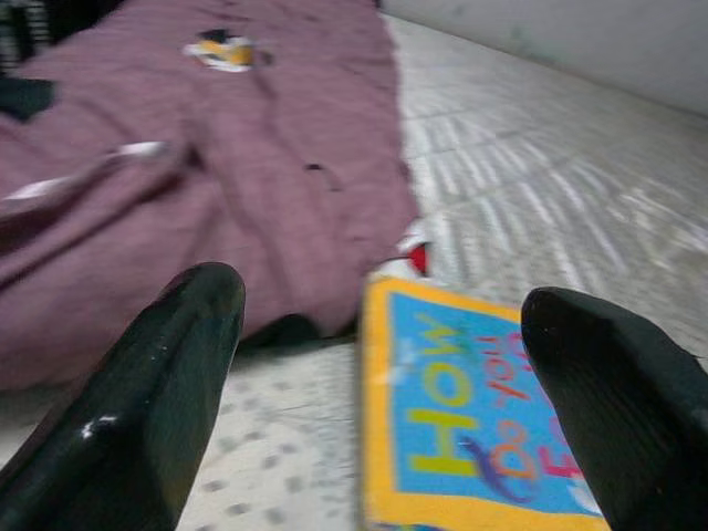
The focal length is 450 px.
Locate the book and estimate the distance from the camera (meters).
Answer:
[476,430], 0.259 meters

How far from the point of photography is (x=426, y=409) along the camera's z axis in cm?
25.8

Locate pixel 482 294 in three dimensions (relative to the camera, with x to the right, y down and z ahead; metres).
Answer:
(0.107, 0.025, 0.383)

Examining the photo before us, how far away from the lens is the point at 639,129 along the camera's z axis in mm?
1034

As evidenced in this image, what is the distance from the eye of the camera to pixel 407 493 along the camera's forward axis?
0.220m

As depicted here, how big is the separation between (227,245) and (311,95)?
36.7 centimetres

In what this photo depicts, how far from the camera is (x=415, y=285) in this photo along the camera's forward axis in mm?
325

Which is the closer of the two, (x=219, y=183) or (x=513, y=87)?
(x=219, y=183)

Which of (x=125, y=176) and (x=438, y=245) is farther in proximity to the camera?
(x=438, y=245)

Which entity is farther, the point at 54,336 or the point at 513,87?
the point at 513,87

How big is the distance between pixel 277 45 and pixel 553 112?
1.930ft

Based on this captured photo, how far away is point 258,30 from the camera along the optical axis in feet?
2.296

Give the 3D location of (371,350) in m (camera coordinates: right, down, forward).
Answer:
(0.009, 0.052, 0.273)

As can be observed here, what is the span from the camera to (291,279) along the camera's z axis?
26.3cm

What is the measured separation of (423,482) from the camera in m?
0.227

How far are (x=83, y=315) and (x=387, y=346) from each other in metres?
0.165

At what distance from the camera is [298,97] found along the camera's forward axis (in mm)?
537

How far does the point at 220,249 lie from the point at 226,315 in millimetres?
157
